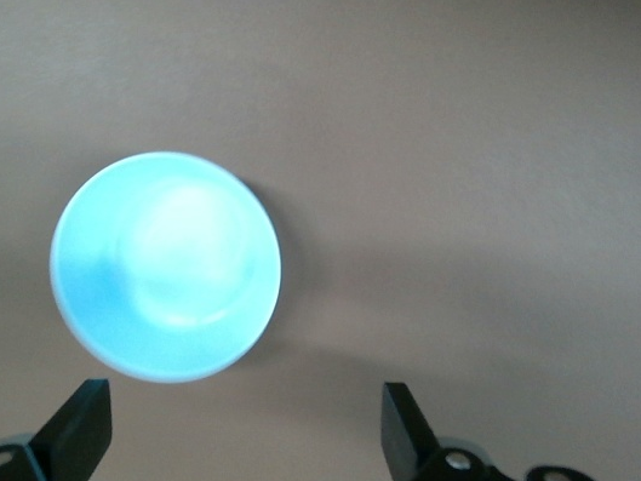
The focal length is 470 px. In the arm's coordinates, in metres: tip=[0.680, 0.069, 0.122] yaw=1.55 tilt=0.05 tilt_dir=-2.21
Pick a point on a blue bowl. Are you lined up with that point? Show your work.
Blue bowl: at (166, 262)
Where the gripper would land: (268, 314)
Error right in the picture ≈ -0.062 m
Error up in the picture ≈ 0.027 m
Picture right, in the arm's axes = (cos(yaw), sin(yaw)) = (cos(1.55), sin(1.55)) = (0.021, 1.000)
Picture up, in the arm's axes = (-sin(yaw), cos(yaw)) = (-1.000, 0.021)
Move = error right * picture right + error up * picture up = -0.062 * (0.021, 1.000) + 0.027 * (-1.000, 0.021) = (-0.028, -0.061) m
New position = tip + move = (0.680, 0.069) + (-0.028, -0.061) = (0.652, 0.008) m
Length of the move = sqrt((-0.028)^2 + (-0.061)^2) = 0.067 m
Lined up (within 0.02 m)? 0.067 >= 0.02, so no
